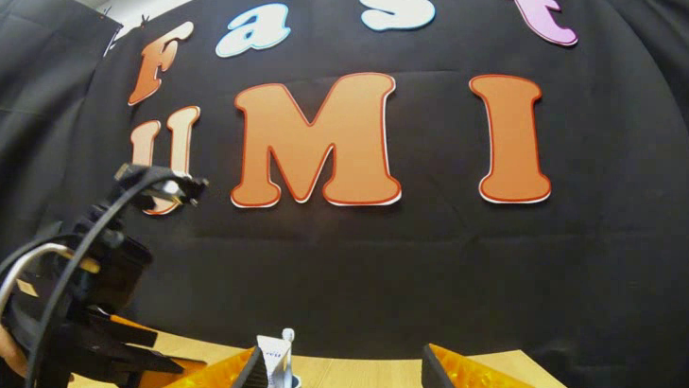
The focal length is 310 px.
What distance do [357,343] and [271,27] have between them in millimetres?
828

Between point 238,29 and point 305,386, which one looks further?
point 238,29

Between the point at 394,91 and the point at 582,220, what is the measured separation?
0.463m

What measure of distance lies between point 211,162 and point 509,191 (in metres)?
0.598

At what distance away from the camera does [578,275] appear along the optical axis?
446mm

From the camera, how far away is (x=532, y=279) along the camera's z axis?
47.0 centimetres

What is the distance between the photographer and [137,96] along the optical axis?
2.298ft

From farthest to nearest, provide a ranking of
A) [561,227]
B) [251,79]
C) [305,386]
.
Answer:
[251,79] > [561,227] > [305,386]

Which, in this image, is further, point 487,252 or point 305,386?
point 487,252

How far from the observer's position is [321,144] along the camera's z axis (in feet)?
1.817

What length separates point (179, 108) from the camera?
64.4 cm

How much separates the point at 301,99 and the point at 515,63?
44.9cm

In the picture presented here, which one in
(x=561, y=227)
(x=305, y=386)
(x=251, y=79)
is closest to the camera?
(x=305, y=386)

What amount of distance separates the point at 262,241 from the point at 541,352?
0.654 metres

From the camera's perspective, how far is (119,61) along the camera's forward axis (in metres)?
0.708

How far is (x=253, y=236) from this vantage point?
0.577 metres

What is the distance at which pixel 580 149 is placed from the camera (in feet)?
1.498

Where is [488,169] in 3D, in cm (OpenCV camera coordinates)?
(25.5, -5.3, 49.4)

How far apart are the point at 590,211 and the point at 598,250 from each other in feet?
0.308

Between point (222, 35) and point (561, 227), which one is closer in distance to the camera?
point (561, 227)

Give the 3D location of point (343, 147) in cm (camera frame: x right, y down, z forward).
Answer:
(-0.2, -9.7, 54.6)

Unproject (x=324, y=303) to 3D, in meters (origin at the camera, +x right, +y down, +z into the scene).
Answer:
(-0.038, 0.238, 0.546)

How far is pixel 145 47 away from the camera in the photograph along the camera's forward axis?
0.718 meters
